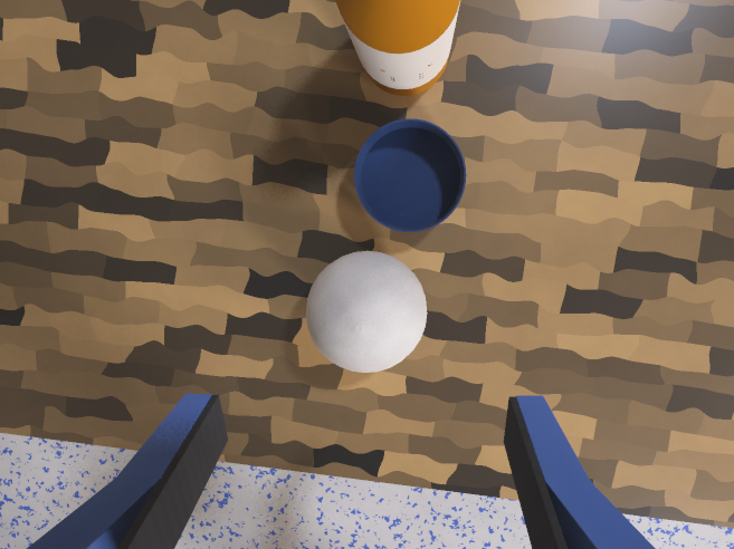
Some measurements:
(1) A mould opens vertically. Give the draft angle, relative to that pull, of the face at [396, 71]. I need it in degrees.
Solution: 0°.
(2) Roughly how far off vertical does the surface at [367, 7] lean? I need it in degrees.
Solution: 29°.
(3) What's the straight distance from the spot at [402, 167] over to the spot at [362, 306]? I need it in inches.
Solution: 3.7 inches.
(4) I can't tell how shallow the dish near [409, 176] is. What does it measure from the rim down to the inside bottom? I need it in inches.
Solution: 0.8 inches.
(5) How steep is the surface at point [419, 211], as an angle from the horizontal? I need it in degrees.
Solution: 0°.
